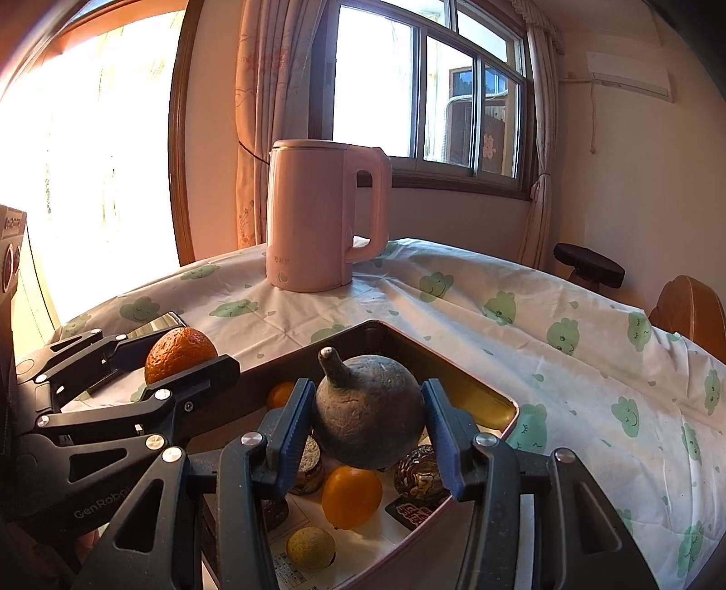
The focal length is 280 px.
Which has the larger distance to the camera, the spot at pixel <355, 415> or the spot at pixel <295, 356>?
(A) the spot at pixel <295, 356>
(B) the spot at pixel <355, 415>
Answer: (A) the spot at pixel <295, 356>
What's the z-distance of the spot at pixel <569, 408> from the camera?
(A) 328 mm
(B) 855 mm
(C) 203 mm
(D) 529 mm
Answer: (C) 203 mm
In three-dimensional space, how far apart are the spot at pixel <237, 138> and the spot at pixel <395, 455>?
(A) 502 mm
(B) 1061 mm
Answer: (B) 1061 mm
